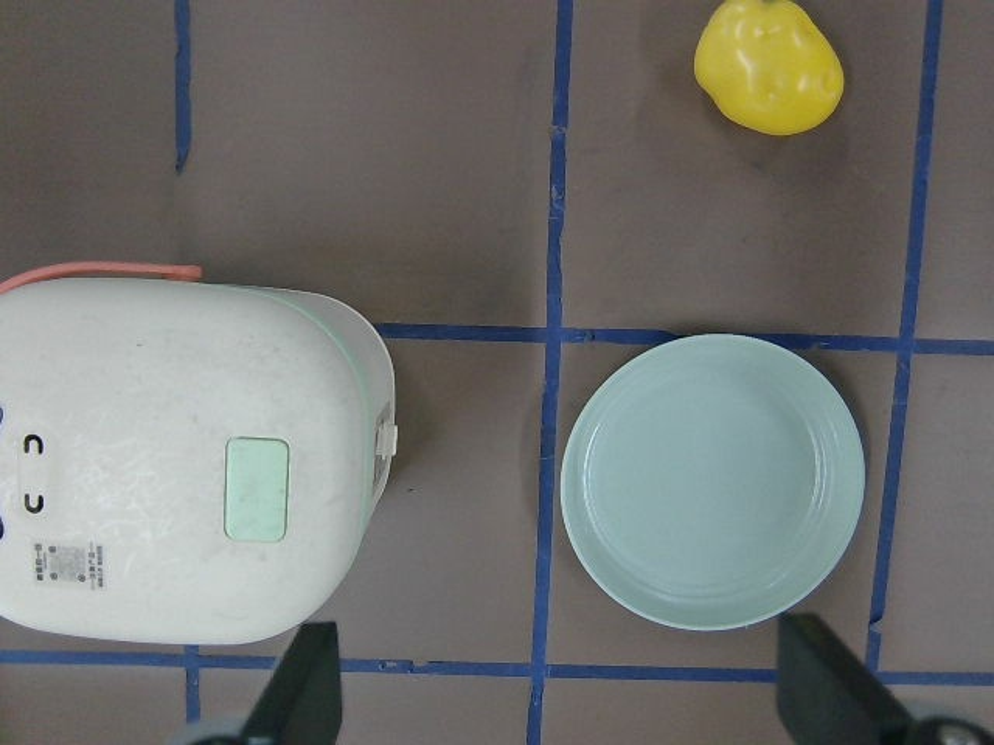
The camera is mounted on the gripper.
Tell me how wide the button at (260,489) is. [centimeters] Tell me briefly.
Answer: The button at (260,489) measures 2.6 cm across.
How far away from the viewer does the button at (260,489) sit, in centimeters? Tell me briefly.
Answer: The button at (260,489) lies at roughly 30.3 cm from the camera.
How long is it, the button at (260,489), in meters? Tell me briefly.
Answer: The estimated length of the button at (260,489) is 0.045 m.
